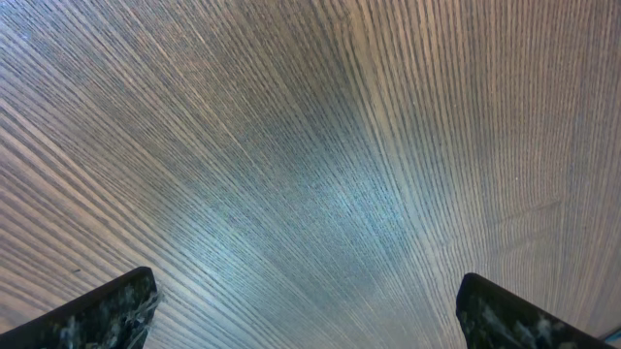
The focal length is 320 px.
Input: What is the depth value of the surface at <306, 262>? (in cm)
Output: Approximately 20.2 centimetres.
Input: Give me the depth of the surface at <223, 130>. (in cm)
Output: 13.7 centimetres.
Input: As seen in the photo, which lies farther from the camera: the surface at <186, 162> or the surface at <211, 76>?
Output: The surface at <186, 162> is more distant.
Input: How far is the surface at <35, 303> from me, looking through this camera? (in cm)
Output: 18.8 centimetres.
Input: What's the distance from my viewpoint to the surface at <60, 118>? (in cm)
Output: Roughly 12.3 centimetres from the viewpoint.
Input: What depth does the camera see the surface at <487, 227> at? (in cm)
Output: It's roughly 20.9 centimetres from the lens.
